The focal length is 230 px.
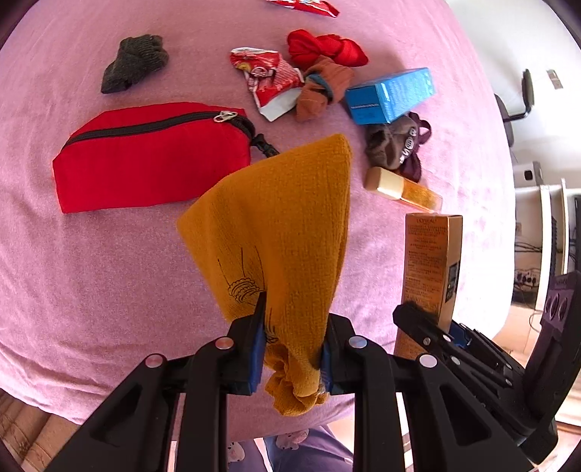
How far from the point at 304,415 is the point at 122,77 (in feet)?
1.277

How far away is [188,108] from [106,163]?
8.8cm

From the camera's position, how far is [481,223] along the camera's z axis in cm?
33.8

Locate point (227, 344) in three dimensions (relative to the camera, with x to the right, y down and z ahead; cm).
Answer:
(-2.3, 3.9, 7.5)

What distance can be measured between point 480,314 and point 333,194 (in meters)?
0.492

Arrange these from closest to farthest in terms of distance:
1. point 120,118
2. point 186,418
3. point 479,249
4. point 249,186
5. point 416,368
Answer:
point 186,418
point 416,368
point 249,186
point 120,118
point 479,249

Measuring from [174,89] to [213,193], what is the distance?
160 millimetres

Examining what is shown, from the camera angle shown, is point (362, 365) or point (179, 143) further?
point (179, 143)

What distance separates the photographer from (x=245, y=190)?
9.2 cm

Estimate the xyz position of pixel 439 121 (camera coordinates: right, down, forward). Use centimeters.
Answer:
(24.5, -19.1, 29.7)

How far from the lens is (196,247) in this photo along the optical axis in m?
0.117

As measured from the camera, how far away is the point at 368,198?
0.241m

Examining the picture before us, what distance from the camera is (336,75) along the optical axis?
0.612 feet

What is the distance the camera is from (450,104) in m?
0.317

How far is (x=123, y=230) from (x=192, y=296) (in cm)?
8.3

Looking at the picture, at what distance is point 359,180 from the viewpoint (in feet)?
0.778

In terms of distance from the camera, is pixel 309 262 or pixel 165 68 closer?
pixel 309 262

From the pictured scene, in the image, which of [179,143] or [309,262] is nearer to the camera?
[309,262]

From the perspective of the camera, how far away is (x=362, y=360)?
69 mm

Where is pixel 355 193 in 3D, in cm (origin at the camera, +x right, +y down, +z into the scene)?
(6.8, -4.5, 23.6)

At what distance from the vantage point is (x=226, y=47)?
0.612 ft

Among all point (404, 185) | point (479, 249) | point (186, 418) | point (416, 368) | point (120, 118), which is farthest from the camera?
point (479, 249)

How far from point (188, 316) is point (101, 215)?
11.8 centimetres
